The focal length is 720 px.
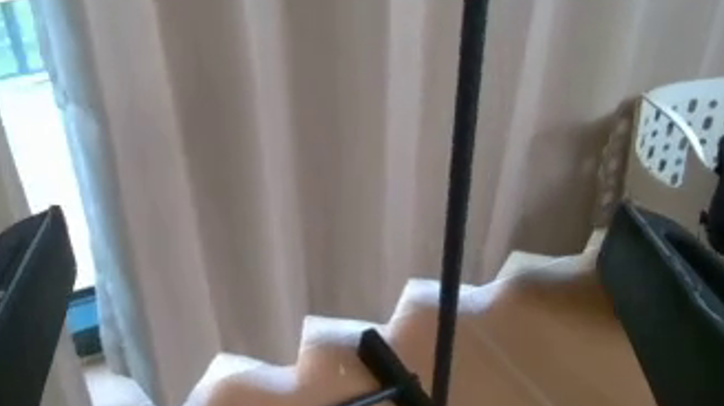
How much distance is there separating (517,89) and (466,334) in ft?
1.31

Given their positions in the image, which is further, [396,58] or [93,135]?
[396,58]

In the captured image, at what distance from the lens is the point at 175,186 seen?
0.87m

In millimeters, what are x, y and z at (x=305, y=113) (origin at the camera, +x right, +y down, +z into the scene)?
(-75, -114, 939)

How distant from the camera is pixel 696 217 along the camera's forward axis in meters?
0.98

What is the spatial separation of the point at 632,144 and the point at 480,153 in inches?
8.31

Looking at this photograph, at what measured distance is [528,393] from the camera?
42.47 inches

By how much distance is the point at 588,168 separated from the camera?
1.20 metres

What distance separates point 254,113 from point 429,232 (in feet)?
1.48

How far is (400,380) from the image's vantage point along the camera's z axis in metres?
1.05

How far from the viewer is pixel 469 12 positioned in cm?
66.9

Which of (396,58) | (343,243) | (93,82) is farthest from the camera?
(343,243)

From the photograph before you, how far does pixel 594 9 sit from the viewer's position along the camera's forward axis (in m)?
1.05

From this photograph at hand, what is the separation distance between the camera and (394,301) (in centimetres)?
114.6

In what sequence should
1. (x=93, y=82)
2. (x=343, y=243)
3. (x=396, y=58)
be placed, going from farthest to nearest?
(x=343, y=243) > (x=396, y=58) > (x=93, y=82)

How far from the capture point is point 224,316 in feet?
3.37

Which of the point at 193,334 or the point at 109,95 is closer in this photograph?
the point at 109,95

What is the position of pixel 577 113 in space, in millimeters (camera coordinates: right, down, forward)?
(323, -134, 1150)

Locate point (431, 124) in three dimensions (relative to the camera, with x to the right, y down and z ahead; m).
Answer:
(0.097, -0.112, 1.075)

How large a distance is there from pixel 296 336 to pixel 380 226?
0.678ft

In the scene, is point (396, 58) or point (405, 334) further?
point (405, 334)

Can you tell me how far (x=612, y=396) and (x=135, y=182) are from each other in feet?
2.45

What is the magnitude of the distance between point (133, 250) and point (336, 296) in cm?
38.3
